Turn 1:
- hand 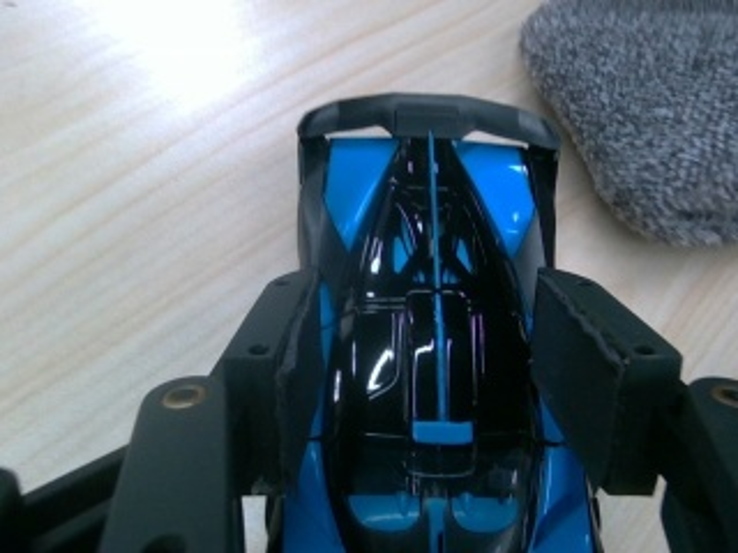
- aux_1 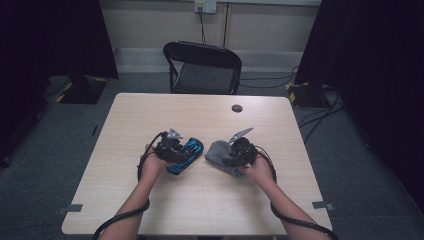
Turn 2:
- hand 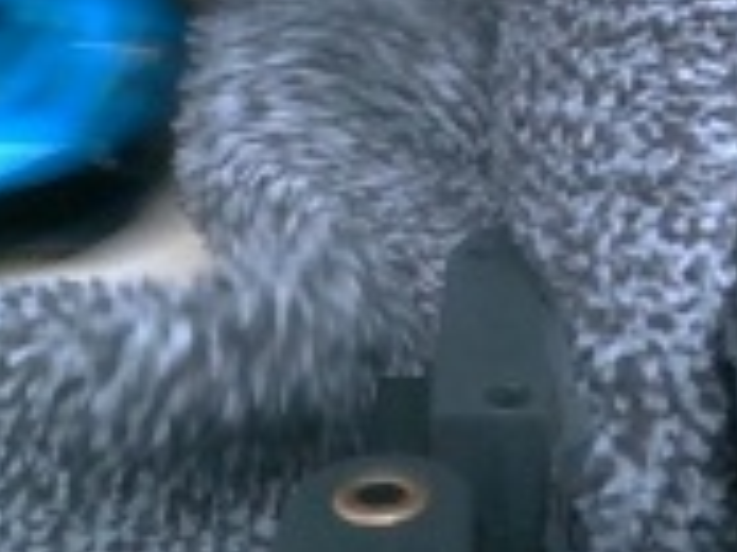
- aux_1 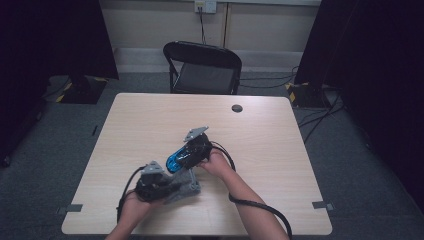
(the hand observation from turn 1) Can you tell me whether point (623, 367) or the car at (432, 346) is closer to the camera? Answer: Point (623, 367).
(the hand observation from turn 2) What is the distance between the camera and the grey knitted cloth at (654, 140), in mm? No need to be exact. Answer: 91 millimeters.
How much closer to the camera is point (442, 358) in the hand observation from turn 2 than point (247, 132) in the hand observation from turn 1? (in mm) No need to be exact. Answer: 90 millimeters.
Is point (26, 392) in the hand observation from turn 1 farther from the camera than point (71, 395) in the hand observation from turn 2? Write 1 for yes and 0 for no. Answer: 1
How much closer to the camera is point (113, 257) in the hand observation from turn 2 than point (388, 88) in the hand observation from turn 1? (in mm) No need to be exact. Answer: 30 millimeters.
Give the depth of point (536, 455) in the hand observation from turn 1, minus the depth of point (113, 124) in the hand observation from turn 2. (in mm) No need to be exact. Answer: -56 millimeters.
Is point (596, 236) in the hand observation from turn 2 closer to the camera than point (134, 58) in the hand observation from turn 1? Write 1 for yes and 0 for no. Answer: 1
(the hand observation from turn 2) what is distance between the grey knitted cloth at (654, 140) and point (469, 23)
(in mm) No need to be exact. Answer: 36 millimeters.
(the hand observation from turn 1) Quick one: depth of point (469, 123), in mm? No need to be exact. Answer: 132 millimeters.
